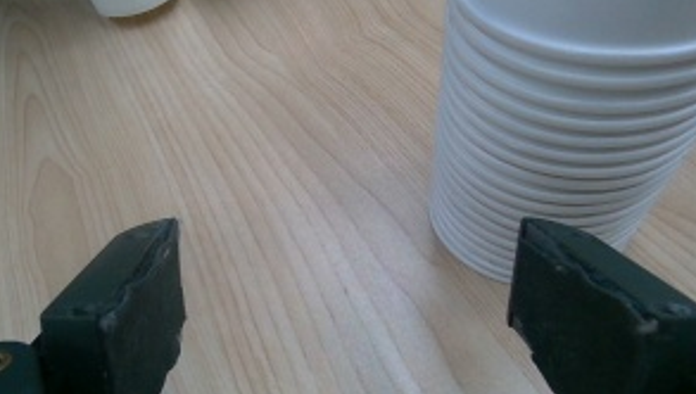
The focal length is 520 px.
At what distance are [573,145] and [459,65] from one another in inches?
1.39

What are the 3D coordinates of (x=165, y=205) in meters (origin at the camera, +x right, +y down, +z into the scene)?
(-0.080, 0.004, 0.221)

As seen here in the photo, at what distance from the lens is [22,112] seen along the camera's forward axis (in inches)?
10.69

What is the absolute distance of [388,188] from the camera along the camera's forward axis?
0.218m

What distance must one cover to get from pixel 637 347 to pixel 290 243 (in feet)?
0.481

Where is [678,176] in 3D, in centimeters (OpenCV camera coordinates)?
(12.7, -0.7, 21.0)

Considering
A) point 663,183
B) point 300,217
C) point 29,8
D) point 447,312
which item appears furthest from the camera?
point 29,8

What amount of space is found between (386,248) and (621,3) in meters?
0.116

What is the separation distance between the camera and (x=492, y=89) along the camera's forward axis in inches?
5.20

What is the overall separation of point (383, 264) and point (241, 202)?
0.068 metres

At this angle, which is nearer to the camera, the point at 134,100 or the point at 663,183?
the point at 663,183

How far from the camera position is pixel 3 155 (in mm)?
251

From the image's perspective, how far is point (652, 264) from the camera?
0.187 m

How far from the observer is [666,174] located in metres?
0.149

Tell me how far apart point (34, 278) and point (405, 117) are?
176 mm

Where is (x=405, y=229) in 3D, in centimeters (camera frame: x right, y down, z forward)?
(2.2, 1.3, 20.4)

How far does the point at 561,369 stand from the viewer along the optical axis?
0.285ft

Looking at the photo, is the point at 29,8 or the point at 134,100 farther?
the point at 29,8

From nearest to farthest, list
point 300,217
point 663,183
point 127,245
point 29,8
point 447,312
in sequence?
point 127,245, point 663,183, point 447,312, point 300,217, point 29,8

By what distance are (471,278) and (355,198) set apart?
0.057 metres

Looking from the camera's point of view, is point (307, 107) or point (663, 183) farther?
point (307, 107)

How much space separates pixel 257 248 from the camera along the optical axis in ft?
0.667

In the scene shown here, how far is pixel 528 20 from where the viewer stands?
11.5cm
